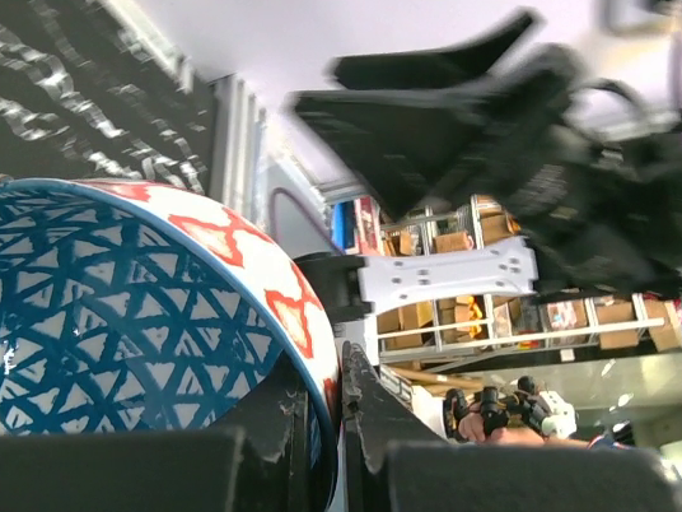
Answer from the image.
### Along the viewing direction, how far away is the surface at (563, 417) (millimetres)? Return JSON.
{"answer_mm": 1001}

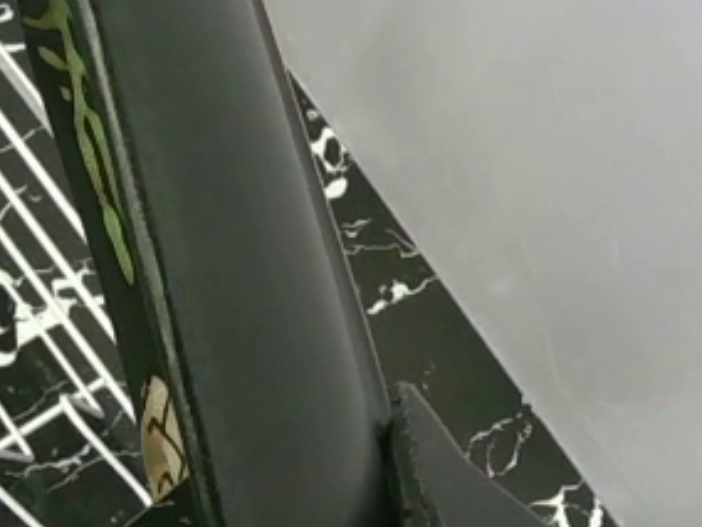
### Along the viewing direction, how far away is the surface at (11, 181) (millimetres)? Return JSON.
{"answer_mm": 449}

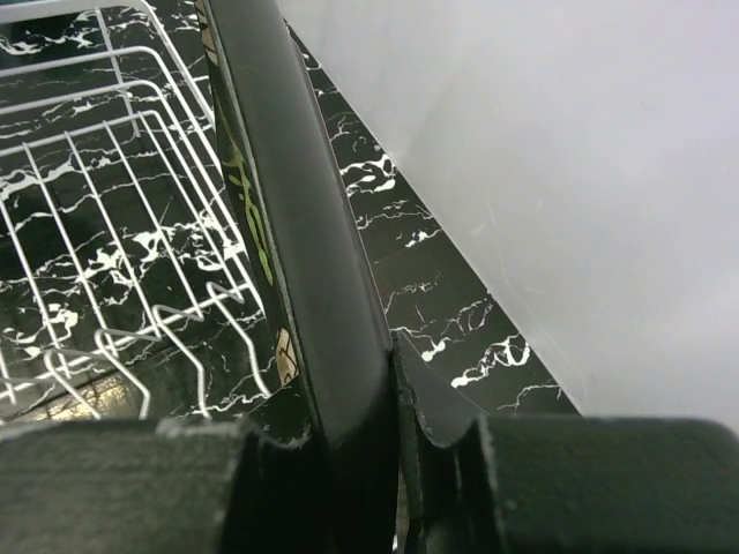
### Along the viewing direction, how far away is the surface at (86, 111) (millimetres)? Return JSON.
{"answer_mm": 408}

